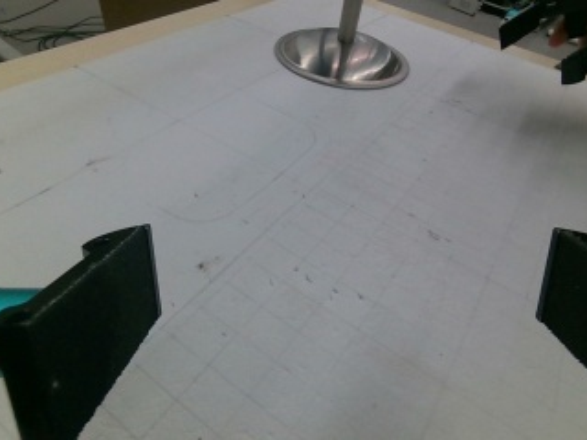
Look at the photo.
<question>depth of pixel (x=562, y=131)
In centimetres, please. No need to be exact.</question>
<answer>38</answer>
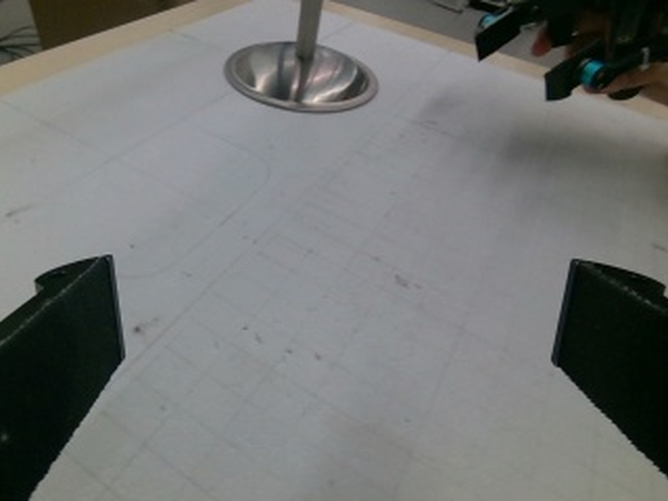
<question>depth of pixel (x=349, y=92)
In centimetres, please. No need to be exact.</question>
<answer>42</answer>
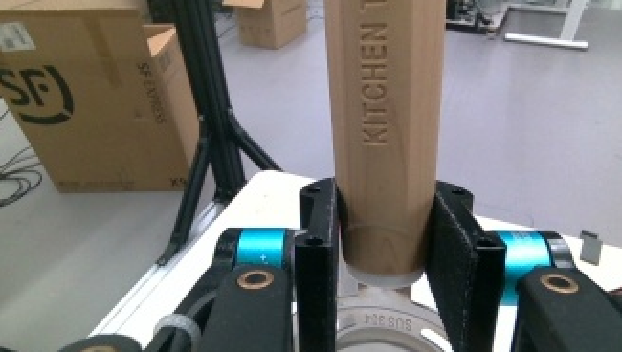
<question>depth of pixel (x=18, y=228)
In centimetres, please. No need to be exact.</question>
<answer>145</answer>
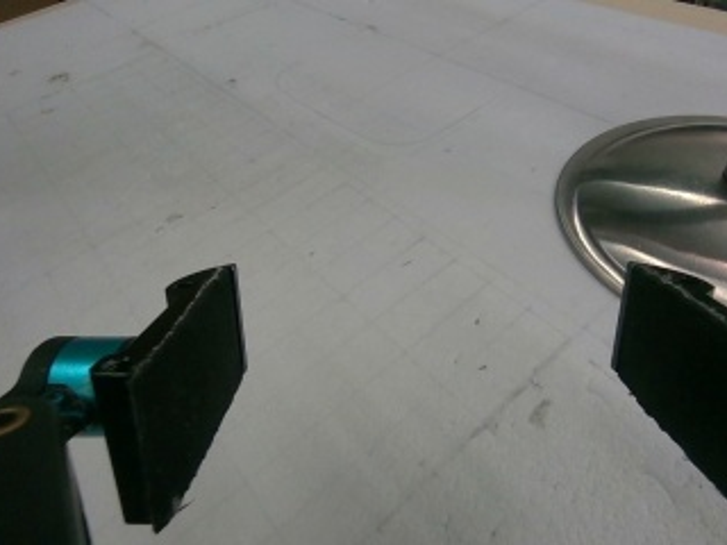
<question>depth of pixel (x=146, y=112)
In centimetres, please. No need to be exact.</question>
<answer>34</answer>
